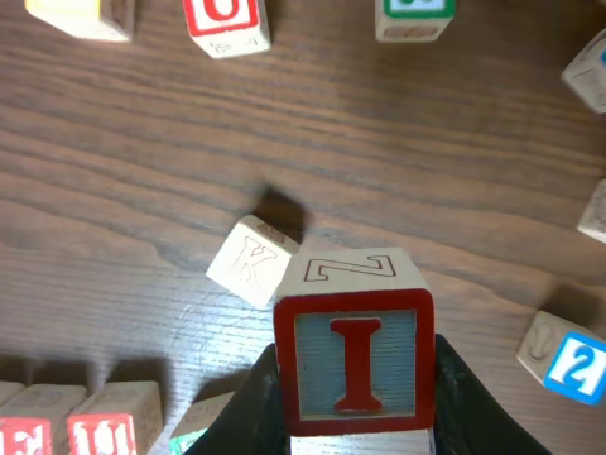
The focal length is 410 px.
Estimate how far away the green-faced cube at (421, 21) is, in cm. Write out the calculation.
True span ~ 3.1 cm
Edges: (376, 21), (450, 21)
Apparent span = 450 - 376 = 74 px
Distance from the camera = focal length * true span / apparent span = 410 * 3.1 / 74 = 17.2 cm
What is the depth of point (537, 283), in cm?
21.7
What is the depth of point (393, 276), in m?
0.085
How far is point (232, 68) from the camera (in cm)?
20.0
